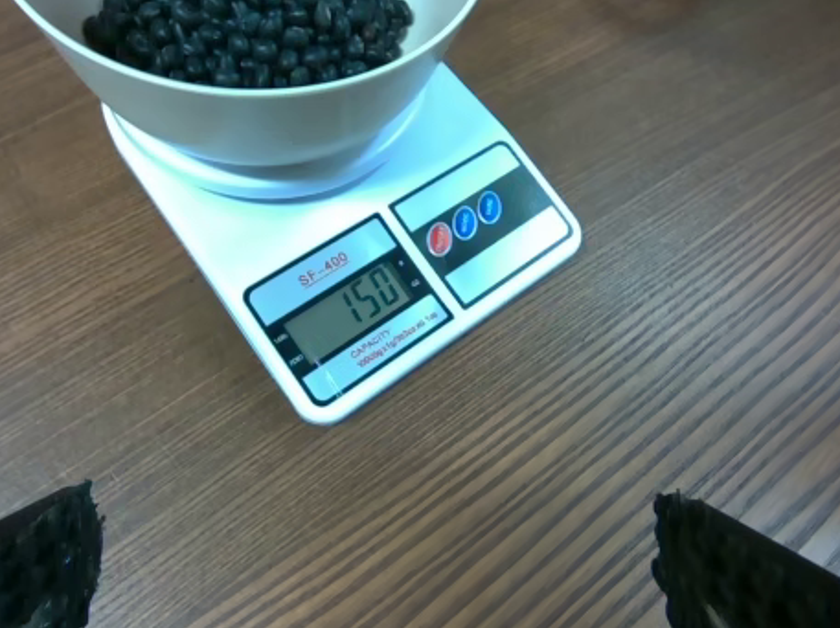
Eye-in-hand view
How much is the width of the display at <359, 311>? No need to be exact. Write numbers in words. Two centimetres
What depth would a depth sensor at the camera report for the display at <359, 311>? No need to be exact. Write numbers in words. Twenty-four centimetres
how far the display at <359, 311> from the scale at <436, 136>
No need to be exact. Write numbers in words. Nine centimetres
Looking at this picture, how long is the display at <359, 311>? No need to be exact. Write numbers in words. Five centimetres
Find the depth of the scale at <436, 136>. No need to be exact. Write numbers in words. Twenty-seven centimetres
